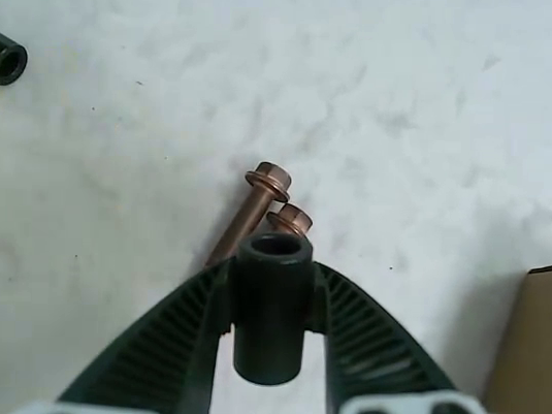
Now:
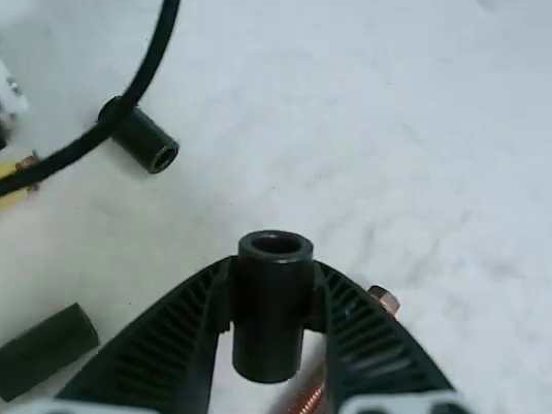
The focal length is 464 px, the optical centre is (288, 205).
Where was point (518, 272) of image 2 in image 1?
[414, 122]
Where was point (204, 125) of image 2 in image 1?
[54, 22]
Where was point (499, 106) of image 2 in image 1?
out of view
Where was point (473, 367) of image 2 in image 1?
[372, 222]
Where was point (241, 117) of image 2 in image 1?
[95, 5]
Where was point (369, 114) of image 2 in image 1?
out of view
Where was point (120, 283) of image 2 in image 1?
out of view
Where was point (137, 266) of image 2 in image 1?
[9, 188]
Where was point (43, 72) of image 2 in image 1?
out of view
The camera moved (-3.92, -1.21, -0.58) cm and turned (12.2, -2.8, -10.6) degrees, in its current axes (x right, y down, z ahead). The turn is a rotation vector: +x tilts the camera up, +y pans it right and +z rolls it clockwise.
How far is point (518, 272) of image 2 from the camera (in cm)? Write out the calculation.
In image 1: (414, 122)
Lens distortion: small
Corrected for the turn = (414, 122) rotated by (-12.2, 2.8, 10.6) degrees = (441, 247)
Shift in x = 441 − 518 = -77 px
Pixels from centre = 441 − 288 = 153 px
Depth = (focal length × move right − pixels from centre × move ahead) / shift = (464 × (-3.92) − 153 × (-0.58)) / (-77) = (-1818.88 − (-88.74)) / (-77) = -1730.14 / (-77) = 22.5 cm
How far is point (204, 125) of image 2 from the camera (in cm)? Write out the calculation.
In image 1: (54, 22)
Lens distortion: small
Corrected for the turn = (54, 22) rotated by (-12.2, 2.8, 10.6) degrees = (121, 97)
Shift in x = 121 − 204 = -83 px
Pixels from centre = 121 − 288 = -167 px
Depth = (focal length × move right − pixels from centre × move ahead) / shift = (464 × (-3.92) − (-167) × (-0.58)) / (-83) = (-1818.88 − 96.86) / (-83) = -1915.74 / (-83) = 23.1 cm
